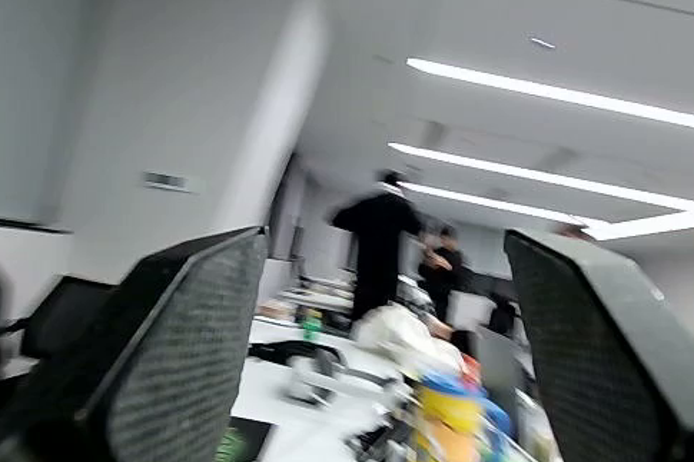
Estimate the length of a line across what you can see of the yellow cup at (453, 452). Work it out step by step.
Actual size: about 8.1 cm
Edge pixels: (414, 447), (476, 456)
Apparent size = sqrt((476 - 414)^2 + (456 - 447)^2) = 63 px
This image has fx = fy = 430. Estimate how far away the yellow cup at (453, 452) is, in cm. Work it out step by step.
Distance = focal length * actual size / apparent size = 430 * 8.1 / 63 = 55.3 cm
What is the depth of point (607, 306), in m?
0.062
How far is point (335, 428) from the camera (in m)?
0.898
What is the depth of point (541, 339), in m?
0.081
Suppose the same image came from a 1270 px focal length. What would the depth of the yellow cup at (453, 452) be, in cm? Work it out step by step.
Distance = focal length * actual size / apparent size = 1270 * 8.1 / 63 = 163.3 cm
